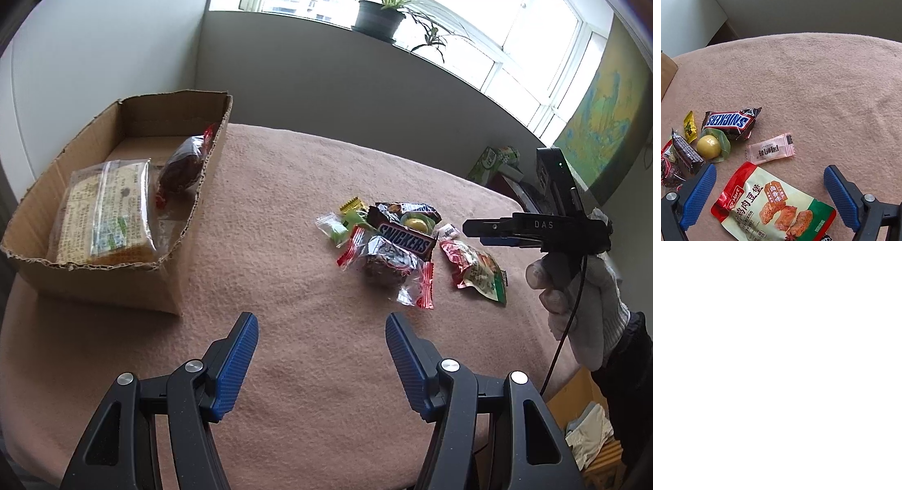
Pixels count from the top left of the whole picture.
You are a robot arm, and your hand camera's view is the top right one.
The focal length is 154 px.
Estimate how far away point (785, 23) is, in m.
0.594
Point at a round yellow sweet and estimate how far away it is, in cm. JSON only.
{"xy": [709, 146], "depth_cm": 15.2}
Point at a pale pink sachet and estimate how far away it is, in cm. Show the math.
Location: (770, 152)
Opposite edges: (767, 139), (772, 159)
Apparent size = sqrt((772 - 767)**2 + (159 - 139)**2) = 21 px
Actual size ~ 1.9 cm
Depth = focal length * actual size / apparent size = 154 * 1.9 / 21 = 13.9 cm
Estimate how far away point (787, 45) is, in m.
0.191
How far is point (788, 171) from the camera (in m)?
0.130
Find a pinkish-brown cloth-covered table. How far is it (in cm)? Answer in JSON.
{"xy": [842, 91], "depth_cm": 13.8}
